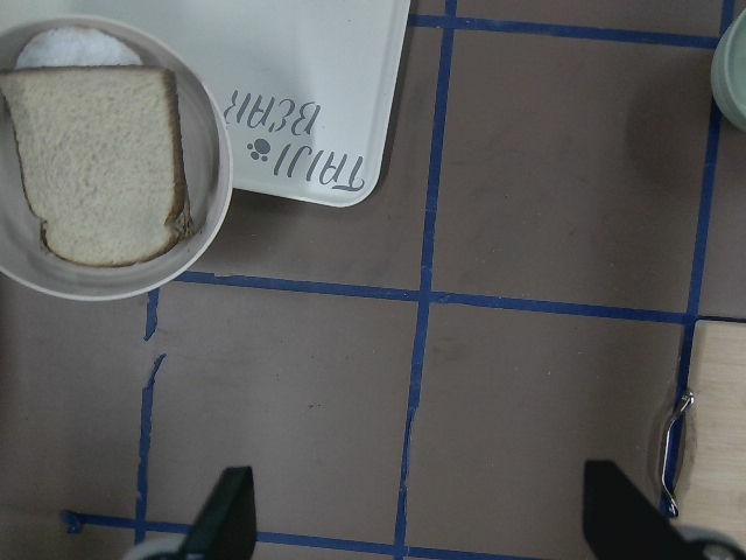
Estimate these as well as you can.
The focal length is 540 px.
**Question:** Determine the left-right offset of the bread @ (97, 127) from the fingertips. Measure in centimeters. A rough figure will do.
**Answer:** 21cm left

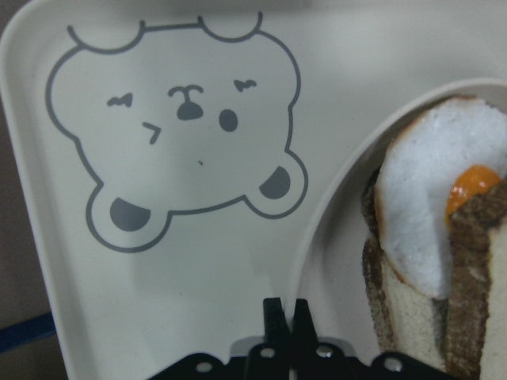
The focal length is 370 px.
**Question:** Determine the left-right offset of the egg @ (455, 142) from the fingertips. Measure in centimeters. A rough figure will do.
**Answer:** 7cm right

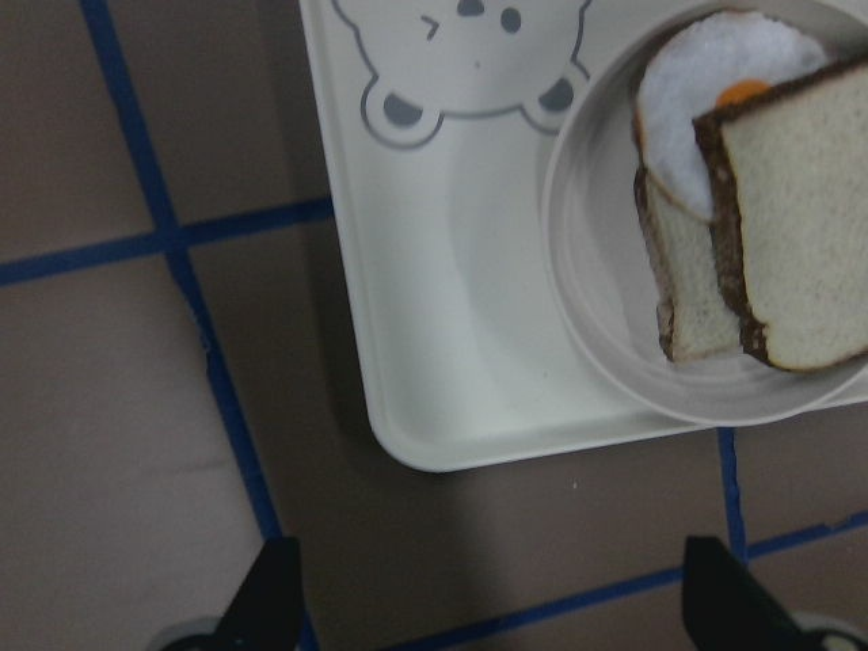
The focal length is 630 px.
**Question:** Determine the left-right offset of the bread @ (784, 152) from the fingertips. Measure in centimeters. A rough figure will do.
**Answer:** 13cm right

